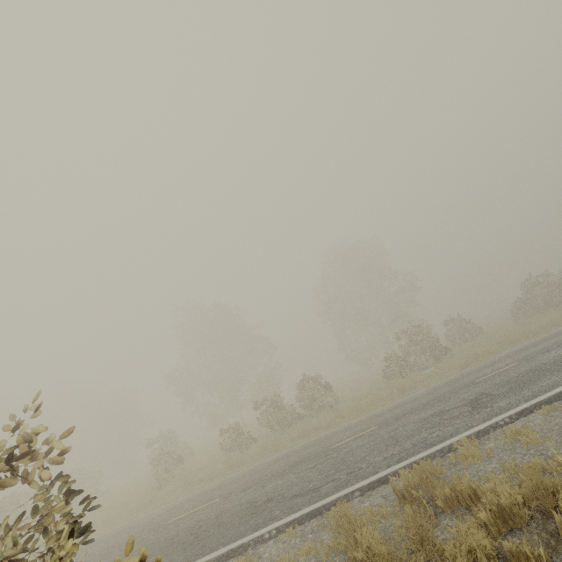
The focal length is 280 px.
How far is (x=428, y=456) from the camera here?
20.8 ft

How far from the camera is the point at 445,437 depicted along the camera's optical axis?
682cm

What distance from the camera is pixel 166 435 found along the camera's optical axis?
82.6 ft

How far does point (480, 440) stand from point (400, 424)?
119 inches

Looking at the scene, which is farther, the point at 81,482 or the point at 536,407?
the point at 81,482

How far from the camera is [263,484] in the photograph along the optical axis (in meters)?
8.84

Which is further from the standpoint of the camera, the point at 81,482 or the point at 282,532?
the point at 81,482

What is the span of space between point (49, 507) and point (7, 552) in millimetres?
1109

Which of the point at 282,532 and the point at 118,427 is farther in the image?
the point at 118,427

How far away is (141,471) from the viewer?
32.3m

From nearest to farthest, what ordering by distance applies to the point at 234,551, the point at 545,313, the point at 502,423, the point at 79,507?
1. the point at 234,551
2. the point at 502,423
3. the point at 545,313
4. the point at 79,507

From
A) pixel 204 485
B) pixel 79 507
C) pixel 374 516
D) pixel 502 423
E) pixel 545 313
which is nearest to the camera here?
pixel 374 516

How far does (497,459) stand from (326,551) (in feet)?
11.7

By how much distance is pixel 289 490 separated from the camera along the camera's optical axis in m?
7.51

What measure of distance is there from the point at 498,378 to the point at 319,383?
41.4 feet

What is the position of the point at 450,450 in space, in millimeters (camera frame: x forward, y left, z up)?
(6297, -3788, -3808)

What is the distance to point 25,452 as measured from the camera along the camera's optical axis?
2.92 m

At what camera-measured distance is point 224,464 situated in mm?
14945

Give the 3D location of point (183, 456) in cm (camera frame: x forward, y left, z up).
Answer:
(2438, 842, -1520)

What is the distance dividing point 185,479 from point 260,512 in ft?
34.6

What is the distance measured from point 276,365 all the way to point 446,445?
34.5 metres

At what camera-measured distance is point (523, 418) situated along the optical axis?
21.0 ft
